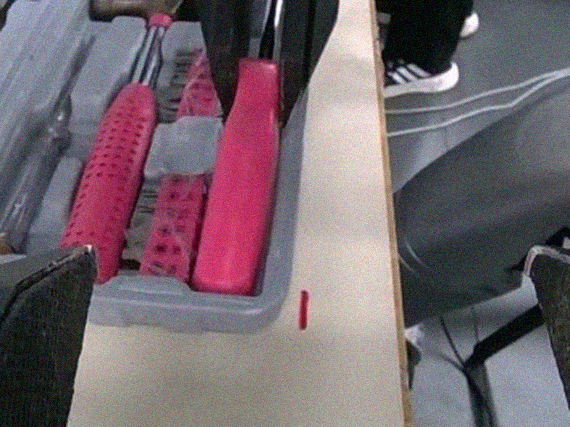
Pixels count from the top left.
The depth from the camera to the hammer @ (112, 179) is 23.0 cm.
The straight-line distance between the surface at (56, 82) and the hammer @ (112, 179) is 6.9 cm.
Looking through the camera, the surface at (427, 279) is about 45.7 cm away.
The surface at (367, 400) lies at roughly 20.0 cm from the camera.
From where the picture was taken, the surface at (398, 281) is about 23.2 cm away.
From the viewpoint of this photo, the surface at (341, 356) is 20.8 cm away.
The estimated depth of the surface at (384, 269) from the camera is 23.3 cm.
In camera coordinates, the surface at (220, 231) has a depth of 21.5 cm.
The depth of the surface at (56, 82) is 27.0 cm.
